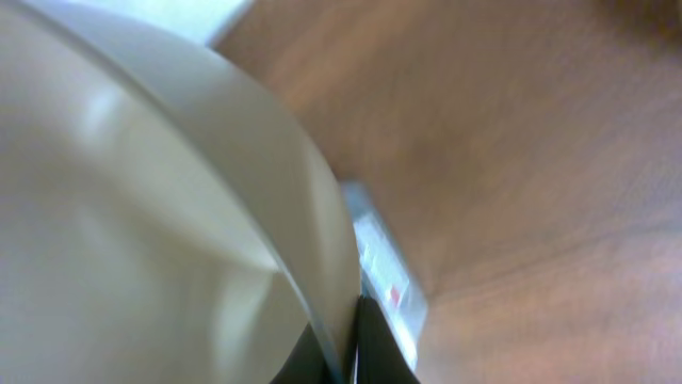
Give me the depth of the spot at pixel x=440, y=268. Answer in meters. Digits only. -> 0.359
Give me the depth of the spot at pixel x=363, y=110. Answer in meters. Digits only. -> 0.368
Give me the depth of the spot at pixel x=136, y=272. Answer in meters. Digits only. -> 0.151
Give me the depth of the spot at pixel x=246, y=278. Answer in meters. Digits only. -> 0.146
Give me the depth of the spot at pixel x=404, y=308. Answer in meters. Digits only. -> 0.295
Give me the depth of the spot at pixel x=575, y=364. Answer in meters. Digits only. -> 0.318
